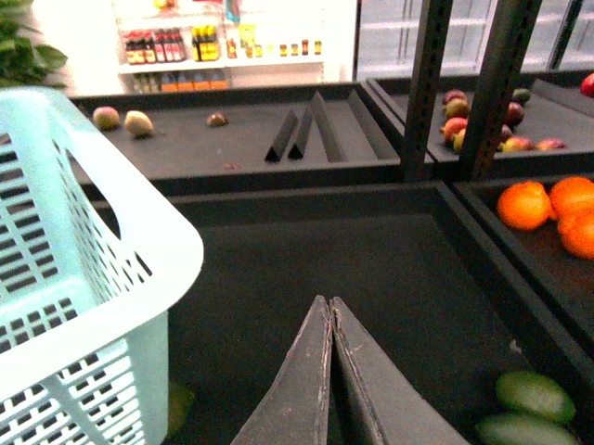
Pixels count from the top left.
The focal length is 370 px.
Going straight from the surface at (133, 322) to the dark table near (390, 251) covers 653 millimetres.
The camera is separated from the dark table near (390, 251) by 738 millimetres.
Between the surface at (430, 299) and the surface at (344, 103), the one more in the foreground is the surface at (430, 299).
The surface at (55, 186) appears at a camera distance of 331 millimetres.
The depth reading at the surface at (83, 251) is 333 millimetres.
